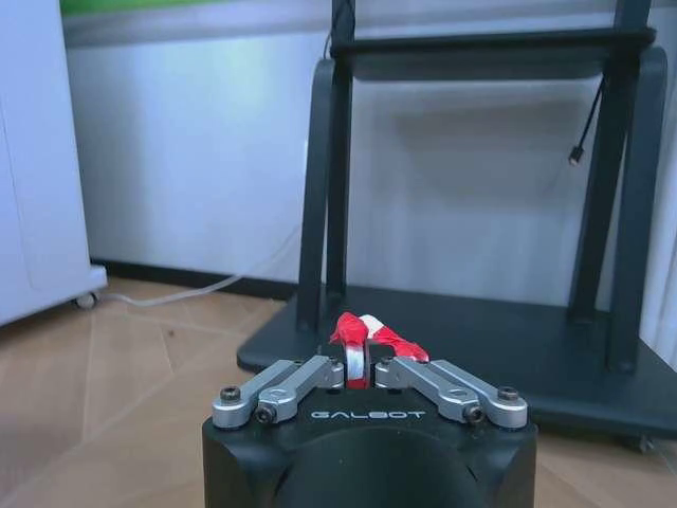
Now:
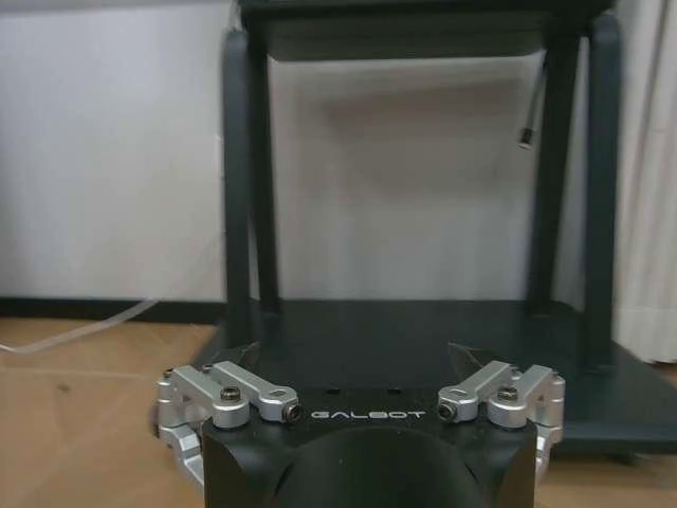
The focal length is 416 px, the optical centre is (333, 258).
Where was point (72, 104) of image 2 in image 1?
[193, 111]
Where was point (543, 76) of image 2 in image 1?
[598, 99]
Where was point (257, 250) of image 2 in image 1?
[329, 239]
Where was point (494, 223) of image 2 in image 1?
[547, 233]
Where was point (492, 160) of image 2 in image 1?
[548, 174]
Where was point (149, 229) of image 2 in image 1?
[243, 216]
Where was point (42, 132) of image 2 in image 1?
[169, 133]
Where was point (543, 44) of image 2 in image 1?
[601, 70]
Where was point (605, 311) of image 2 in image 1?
[631, 315]
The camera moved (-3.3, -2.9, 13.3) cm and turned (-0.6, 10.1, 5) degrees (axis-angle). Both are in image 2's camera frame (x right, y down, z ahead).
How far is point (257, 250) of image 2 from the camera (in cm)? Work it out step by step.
In image 1: (329, 239)
Lens distortion: small
Without the rotation = (329, 239) rotated by (0.6, -10.1, -5) degrees = (253, 238)
Disparity in y = 238 - 250 = -12 px
Pixels from centre = 238 - 258 = -20 px
Depth = (focal length * move down - pixels from centre * move ahead) / disparity = (416 * (-2.9) - (-20) * 13.3) / (-12) = (-1206.4 - (-266)) / (-12) = -940.4 / (-12) = 78.4 cm
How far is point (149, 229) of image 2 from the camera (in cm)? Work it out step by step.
In image 1: (243, 216)
Lens distortion: small
Without the rotation = (243, 216) rotated by (0.6, -10.1, -5) degrees = (158, 221)
Disparity in x = 158 - 149 = 9 px, too small to triangulate
Estimated depth ~ 96.0 cm
